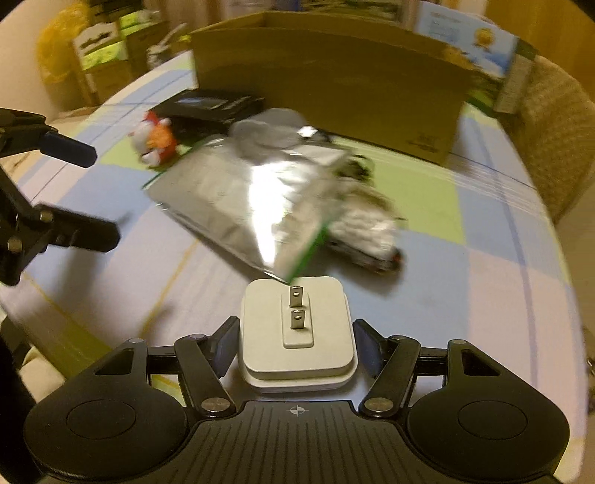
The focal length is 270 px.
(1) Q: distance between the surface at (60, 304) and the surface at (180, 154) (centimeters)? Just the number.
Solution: 20.2
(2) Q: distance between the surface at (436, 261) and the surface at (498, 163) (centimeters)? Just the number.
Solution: 25.4
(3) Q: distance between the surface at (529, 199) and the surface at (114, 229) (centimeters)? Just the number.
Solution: 43.9
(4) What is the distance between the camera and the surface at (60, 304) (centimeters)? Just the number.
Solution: 16.7
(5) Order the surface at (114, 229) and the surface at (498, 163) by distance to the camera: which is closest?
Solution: surface at (114, 229)
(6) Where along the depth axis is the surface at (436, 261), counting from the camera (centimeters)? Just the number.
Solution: 20.7
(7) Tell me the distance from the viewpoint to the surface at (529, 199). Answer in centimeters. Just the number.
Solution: 27.1
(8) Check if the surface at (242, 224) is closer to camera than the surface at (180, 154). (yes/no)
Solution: Yes.
